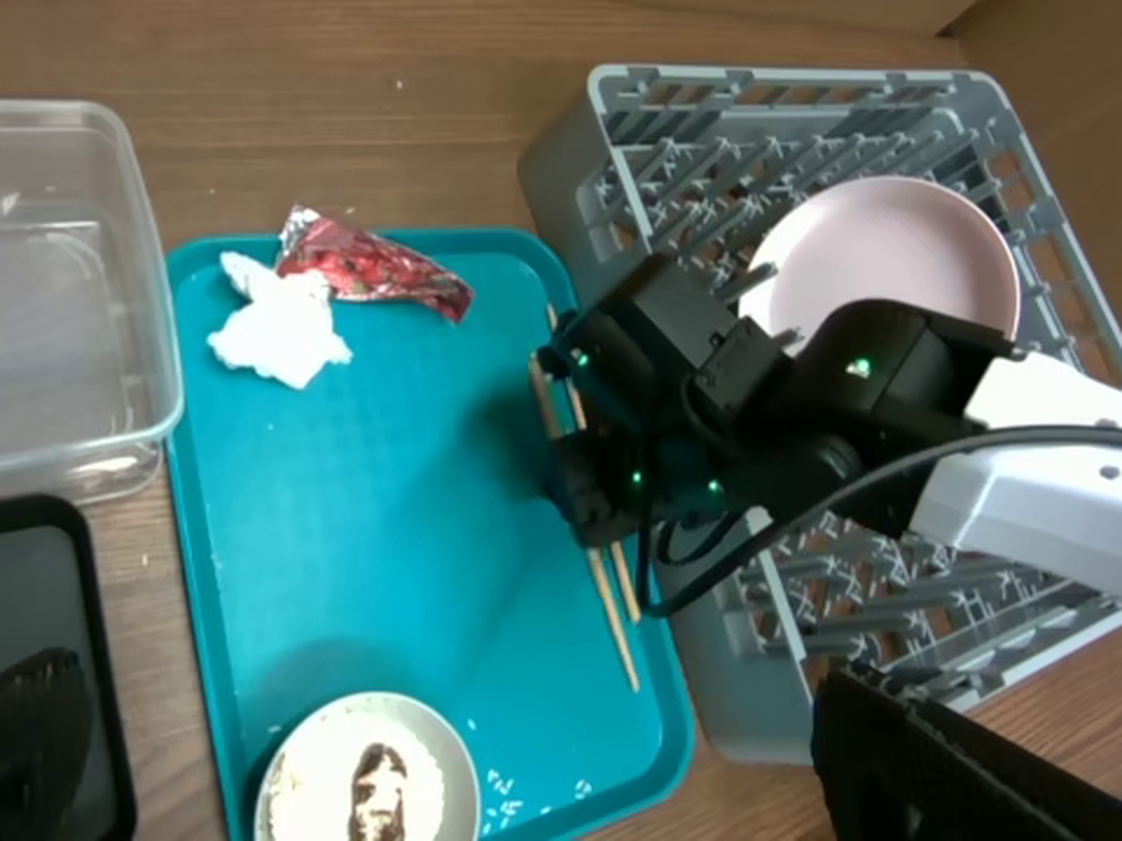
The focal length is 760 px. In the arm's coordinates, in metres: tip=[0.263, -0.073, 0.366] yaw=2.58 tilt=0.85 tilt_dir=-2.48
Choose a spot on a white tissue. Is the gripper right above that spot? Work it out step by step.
White tissue: pixel (279, 339)
Where the gripper would land: (209, 681)
Gap right in the picture: about 0.019 m
Gap up in the picture: about 0.201 m
Picture right, in the arm's axes = (cos(yaw), sin(yaw)) = (cos(2.58), sin(2.58)) = (-0.846, 0.533)
Picture up, in the arm's axes = (-sin(yaw), cos(yaw)) = (-0.533, -0.846)
Move = gap right * picture right + gap up * picture up = 0.019 * (-0.846, 0.533) + 0.201 * (-0.533, -0.846) = (-0.123, -0.160) m
New position = tip + move = (0.263, -0.073) + (-0.123, -0.160) = (0.140, -0.233) m
Distance to move = sqrt((-0.123)^2 + (-0.160)^2) = 0.202 m
Lined up (within 0.02 m)? 0.202 >= 0.02, so no
